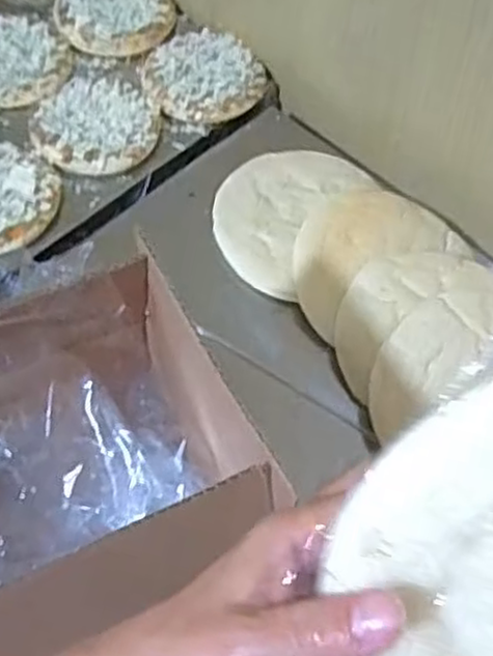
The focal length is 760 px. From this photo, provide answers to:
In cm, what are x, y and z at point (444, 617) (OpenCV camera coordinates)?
(6.5, 9.5, 23.7)

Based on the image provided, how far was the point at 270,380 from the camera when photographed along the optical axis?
0.786 metres

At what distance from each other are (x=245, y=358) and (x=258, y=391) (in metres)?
0.037

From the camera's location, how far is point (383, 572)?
23.2 centimetres

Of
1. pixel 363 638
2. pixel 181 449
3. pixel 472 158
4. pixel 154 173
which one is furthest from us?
pixel 154 173

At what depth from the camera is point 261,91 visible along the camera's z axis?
99.3 centimetres

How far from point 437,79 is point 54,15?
20.59 inches

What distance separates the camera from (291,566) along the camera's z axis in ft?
0.836

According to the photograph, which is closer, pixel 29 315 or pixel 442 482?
pixel 442 482

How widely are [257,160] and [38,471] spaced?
1.592 feet

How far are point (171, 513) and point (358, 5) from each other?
0.634 meters

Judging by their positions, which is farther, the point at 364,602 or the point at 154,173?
the point at 154,173

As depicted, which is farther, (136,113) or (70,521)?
(136,113)

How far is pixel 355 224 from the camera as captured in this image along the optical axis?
0.830 meters

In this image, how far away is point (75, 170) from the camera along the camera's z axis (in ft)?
2.990

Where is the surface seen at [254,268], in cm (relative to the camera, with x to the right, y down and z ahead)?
(1.0, -6.1, 82.0)

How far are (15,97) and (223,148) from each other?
26.0 centimetres

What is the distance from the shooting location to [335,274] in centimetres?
81.0

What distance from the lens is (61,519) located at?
57.8cm

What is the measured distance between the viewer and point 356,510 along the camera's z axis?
22.8cm

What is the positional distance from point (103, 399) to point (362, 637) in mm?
413

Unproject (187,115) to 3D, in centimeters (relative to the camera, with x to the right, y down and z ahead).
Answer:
(-7.0, -25.5, 95.9)

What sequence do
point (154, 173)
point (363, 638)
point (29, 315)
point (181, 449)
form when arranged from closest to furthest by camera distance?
point (363, 638) → point (29, 315) → point (181, 449) → point (154, 173)
